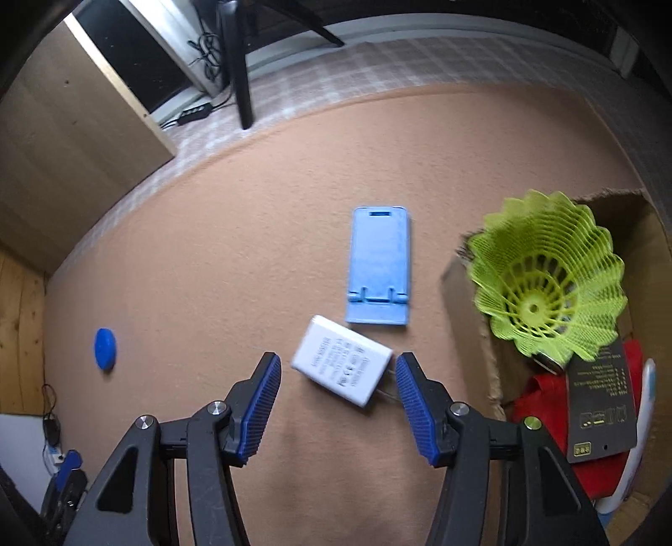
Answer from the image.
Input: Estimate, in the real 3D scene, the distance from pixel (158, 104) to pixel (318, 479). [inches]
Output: 21.5 inches
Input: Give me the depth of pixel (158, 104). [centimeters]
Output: 27.4 centimeters
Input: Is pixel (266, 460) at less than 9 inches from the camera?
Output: yep
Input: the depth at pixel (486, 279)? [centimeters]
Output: 8.6 centimeters
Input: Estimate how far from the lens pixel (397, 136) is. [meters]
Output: 0.180 meters
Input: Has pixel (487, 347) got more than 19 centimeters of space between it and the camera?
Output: nope
